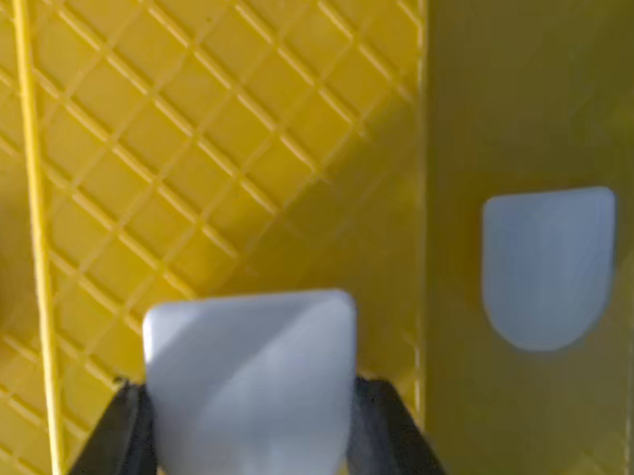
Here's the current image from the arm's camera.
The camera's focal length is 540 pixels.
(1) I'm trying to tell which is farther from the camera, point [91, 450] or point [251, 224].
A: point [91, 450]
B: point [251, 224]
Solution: B
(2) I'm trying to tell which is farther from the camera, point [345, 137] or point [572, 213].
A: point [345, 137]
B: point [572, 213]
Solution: B
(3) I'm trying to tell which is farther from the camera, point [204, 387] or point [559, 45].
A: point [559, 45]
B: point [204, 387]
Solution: A
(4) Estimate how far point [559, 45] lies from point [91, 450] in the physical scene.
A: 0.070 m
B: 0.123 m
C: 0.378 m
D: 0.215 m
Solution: B
